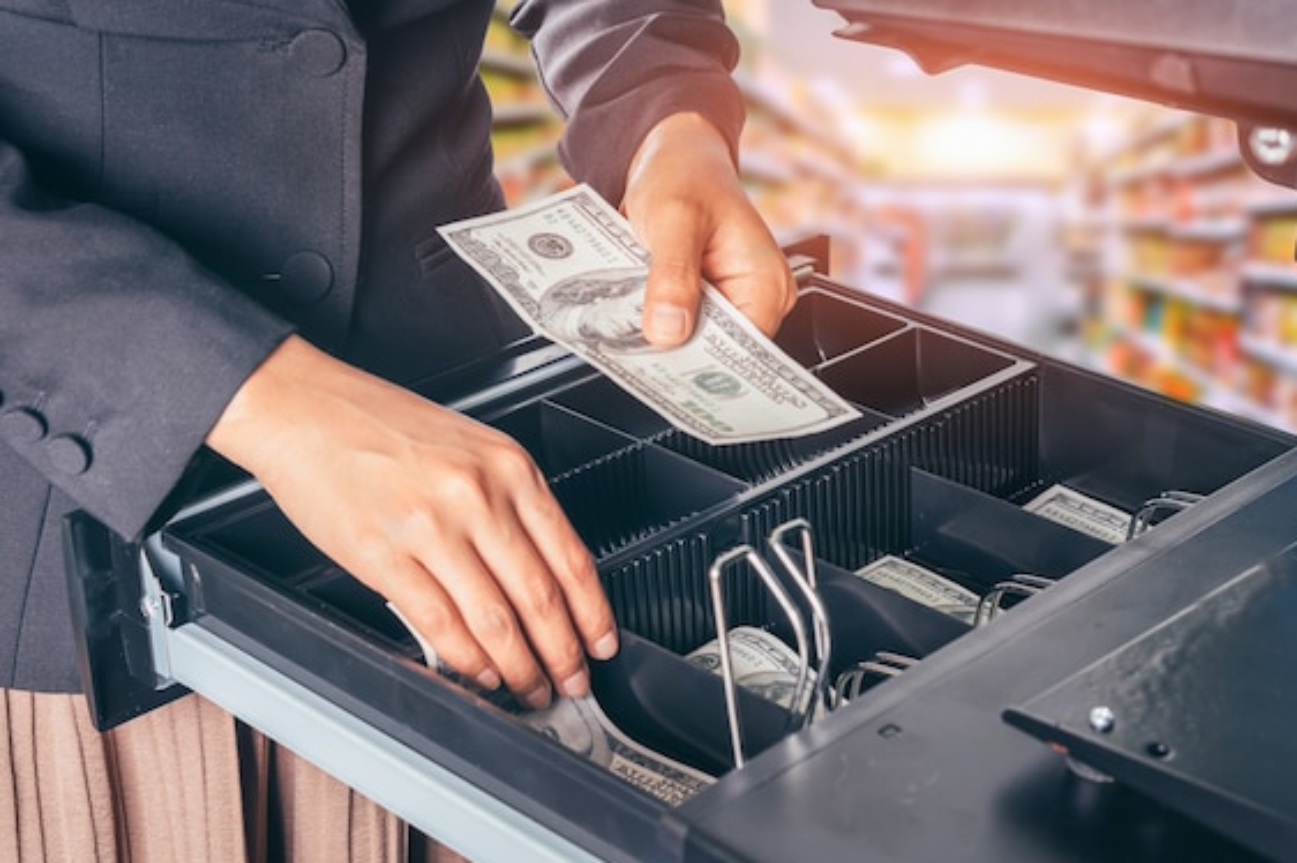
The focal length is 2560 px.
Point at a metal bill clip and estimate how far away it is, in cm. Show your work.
Location: (801, 631)
Opposite edges: (778, 527), (788, 730)
Span in the image = sqrt((788 - 778)^2 + (730 - 527)^2) = 203 px
Real span ≈ 7.5 cm
Distance = focal length * real span / span in the image = 2560 * 7.5 / 203 = 94.6 cm
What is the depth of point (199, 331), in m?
0.983
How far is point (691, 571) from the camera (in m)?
1.006
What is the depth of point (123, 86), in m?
1.086
